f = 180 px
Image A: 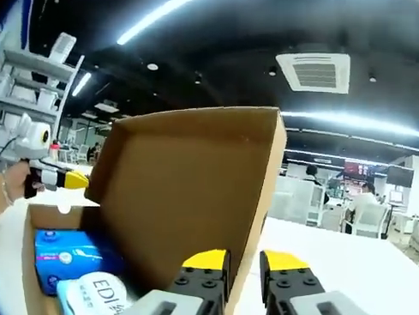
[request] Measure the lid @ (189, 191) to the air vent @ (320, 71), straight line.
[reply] Looks like 2.55 metres.
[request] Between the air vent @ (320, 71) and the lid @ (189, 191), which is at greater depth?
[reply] The air vent, it's more distant.
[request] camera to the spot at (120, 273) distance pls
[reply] Its depth is about 0.18 metres.
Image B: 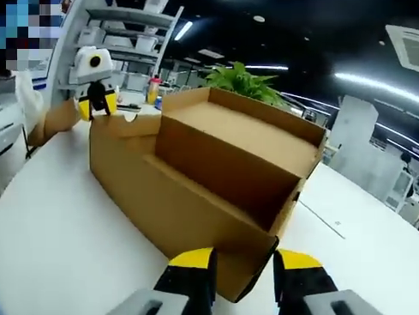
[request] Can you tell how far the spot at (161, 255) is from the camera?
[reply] Somewhere near 0.16 metres.
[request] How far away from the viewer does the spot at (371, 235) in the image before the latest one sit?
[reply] About 1.48 metres from the camera.
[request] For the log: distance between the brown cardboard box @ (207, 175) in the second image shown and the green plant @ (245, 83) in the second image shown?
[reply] About 0.59 metres, straight-line.
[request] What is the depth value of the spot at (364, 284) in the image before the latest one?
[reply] Approximately 0.21 metres.
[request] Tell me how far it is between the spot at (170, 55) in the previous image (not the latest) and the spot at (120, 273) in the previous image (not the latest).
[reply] approx 3.22 metres
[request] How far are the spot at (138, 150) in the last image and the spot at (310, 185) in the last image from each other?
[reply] approx 0.48 metres
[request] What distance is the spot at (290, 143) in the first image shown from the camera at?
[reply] About 5.18 metres.
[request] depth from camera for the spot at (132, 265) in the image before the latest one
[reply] Around 0.19 metres.
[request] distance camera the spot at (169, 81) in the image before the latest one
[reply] I'd estimate 3.64 metres.
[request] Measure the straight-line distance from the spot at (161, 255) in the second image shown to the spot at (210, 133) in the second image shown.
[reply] Best guess: 0.19 metres.
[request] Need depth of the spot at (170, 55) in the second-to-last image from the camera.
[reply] It's roughly 2.71 metres from the lens.
